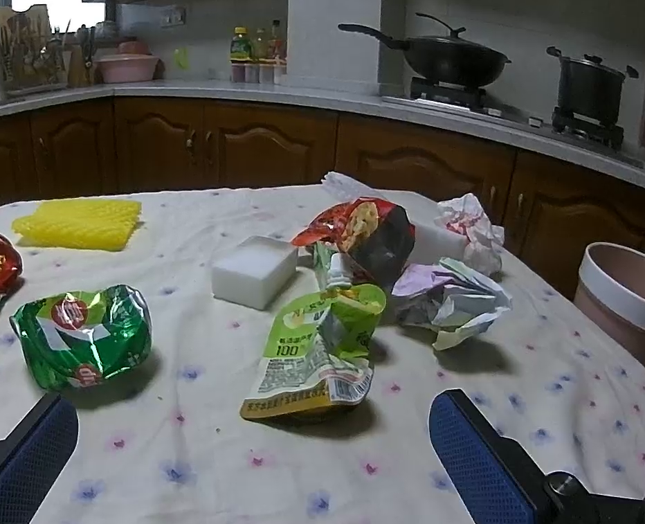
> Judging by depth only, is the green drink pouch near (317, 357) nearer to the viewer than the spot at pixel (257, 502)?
Nope
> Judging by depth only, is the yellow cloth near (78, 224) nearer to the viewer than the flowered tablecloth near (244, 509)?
Nope
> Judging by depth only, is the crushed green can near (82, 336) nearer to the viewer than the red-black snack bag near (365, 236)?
Yep
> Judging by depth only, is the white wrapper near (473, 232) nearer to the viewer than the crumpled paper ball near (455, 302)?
Nope
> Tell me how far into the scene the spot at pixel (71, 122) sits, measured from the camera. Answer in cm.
I'd say 124.6 centimetres.
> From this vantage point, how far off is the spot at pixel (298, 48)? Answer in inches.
The spot at pixel (298, 48) sits about 52.6 inches away.
